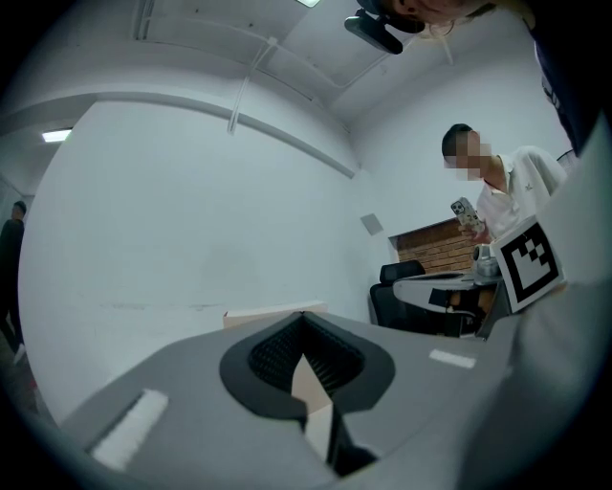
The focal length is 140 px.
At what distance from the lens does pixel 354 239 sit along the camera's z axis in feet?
4.047

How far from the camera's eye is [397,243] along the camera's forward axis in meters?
1.425

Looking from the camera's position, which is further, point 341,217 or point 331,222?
point 341,217

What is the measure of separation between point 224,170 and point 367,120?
2.135 metres

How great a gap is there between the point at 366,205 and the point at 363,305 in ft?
3.251

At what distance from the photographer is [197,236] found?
518 millimetres

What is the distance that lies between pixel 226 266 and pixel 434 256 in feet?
5.495

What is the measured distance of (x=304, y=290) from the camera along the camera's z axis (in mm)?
776

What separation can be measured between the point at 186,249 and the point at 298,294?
0.571 metres

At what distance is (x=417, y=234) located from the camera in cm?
125.8

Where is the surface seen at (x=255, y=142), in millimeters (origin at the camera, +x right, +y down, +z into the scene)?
(-322, -669, 827)

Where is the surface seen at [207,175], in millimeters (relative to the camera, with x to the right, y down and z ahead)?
(-473, -325, 592)

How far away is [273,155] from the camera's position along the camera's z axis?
0.892 meters

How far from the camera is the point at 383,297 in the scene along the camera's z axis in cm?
105.8

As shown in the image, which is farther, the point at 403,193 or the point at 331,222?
the point at 403,193

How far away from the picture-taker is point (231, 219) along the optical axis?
2.065 ft

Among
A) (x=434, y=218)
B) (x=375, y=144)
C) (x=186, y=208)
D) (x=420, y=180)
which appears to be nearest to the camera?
(x=186, y=208)

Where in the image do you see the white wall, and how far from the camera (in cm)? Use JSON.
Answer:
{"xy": [191, 220], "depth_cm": 51.5}
